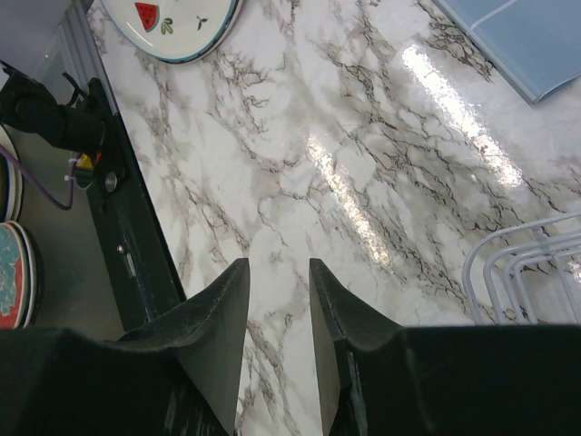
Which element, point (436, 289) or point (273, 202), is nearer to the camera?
point (436, 289)

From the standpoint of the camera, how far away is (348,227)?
0.315 metres

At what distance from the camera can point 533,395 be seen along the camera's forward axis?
0.099 feet

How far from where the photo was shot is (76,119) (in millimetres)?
499

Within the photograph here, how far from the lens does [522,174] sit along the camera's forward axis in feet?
0.799

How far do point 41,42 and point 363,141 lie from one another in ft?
2.351

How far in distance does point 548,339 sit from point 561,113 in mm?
265

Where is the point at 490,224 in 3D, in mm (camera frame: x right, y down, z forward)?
(141, 3, 253)

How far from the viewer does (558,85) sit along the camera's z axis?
22.8 centimetres

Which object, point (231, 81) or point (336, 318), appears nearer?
point (336, 318)

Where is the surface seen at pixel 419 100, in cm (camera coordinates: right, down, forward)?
(10.2, -9.6, 28.5)

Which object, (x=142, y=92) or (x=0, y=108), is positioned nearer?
(x=0, y=108)

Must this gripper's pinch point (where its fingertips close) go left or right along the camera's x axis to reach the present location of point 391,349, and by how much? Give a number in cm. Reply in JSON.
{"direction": "right", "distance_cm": 1.7}

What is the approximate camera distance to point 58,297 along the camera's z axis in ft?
1.984

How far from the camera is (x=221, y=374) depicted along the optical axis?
9.2 cm

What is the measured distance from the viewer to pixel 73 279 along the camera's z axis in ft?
1.905

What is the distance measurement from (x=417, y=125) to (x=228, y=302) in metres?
0.240

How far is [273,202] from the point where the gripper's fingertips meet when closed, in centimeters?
21.7

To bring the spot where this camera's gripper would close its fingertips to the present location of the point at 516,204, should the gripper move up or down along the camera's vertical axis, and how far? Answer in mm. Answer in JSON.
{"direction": "up", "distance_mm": 30}

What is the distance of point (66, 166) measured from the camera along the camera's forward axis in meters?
0.616

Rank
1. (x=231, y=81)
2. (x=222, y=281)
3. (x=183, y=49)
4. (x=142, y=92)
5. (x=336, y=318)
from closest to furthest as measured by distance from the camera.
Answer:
(x=336, y=318)
(x=222, y=281)
(x=231, y=81)
(x=183, y=49)
(x=142, y=92)

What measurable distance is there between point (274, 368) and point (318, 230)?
0.145 metres

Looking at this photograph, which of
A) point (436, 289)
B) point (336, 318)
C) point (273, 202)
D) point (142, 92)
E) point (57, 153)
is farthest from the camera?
point (57, 153)

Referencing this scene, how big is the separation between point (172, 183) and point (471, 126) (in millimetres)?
347

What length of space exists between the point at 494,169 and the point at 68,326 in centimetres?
64.5

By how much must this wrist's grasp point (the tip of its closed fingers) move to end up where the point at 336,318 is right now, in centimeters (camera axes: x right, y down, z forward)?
(1.6, 0.4, -6.4)

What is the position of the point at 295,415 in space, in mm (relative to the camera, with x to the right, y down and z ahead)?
(2, 185, 336)
